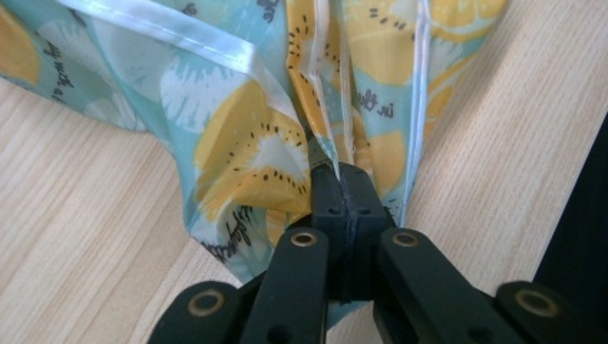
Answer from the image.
Question: Quick one: depth of point column 514, row 15? Answer in a sentence.
Answer: From the look of it, point column 514, row 15 is 137 millimetres from the camera.

Question: Quick one: depth of point column 446, row 178? Answer in a sentence.
Answer: From the look of it, point column 446, row 178 is 128 millimetres from the camera.

Question: Quick one: depth of point column 212, row 56? Answer in a sentence.
Answer: From the look of it, point column 212, row 56 is 94 millimetres from the camera.

Question: Quick one: depth of point column 334, row 260? Answer in a sentence.
Answer: From the look of it, point column 334, row 260 is 82 millimetres from the camera.

Question: Quick one: depth of point column 495, row 76? Answer in a sentence.
Answer: From the look of it, point column 495, row 76 is 132 millimetres from the camera.

